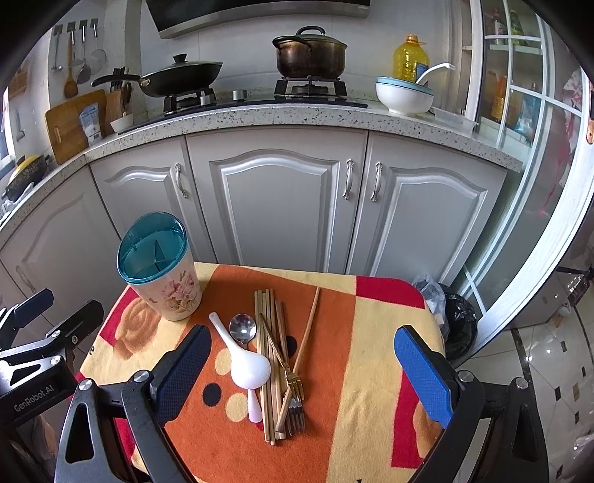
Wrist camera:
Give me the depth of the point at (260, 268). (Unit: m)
Maybe 0.418 m.

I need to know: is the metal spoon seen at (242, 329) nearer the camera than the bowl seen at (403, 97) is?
yes

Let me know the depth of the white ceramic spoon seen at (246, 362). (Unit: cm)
Around 27.5 cm.

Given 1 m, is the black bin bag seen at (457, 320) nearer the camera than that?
yes

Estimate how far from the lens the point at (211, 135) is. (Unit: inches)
Approximately 17.9 in.

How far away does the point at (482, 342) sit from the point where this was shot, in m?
The point at (482, 342) sits about 0.550 m away.

